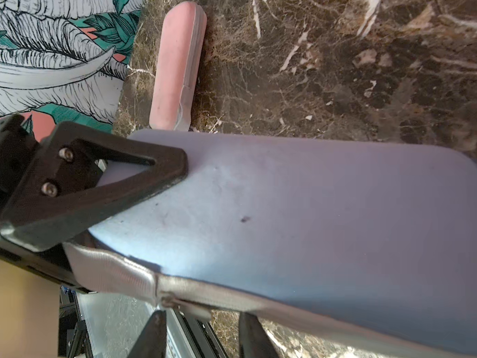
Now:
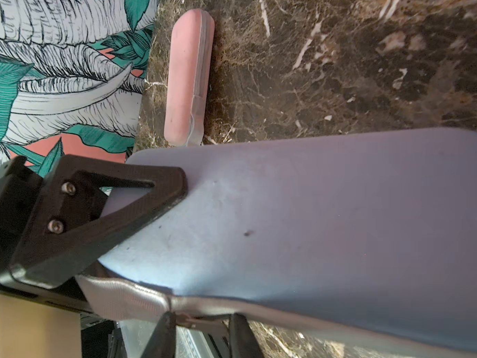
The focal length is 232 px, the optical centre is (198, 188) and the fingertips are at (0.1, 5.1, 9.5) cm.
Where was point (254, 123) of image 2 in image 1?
[240, 118]
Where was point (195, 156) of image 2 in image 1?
[197, 140]
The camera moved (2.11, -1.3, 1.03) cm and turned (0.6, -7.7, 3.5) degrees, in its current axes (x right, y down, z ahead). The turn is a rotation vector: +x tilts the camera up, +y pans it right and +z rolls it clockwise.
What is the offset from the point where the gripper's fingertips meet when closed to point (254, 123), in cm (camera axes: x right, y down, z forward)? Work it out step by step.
Same point in image 1: (240, 118)
Lens distortion: small, but non-square pixels can throw off triangulation
Depth by eye ≈ 27.4 cm
Right of the camera ≈ 6.6 cm
Down from the camera ≈ -7.2 cm
Offset = (right, down, depth) − fingertips = (6.6, -7.2, 27.4) − (0.1, 5.1, 9.5) = (6.5, -12.3, 17.9) cm
If I closed now, would that point be between the fingertips? no
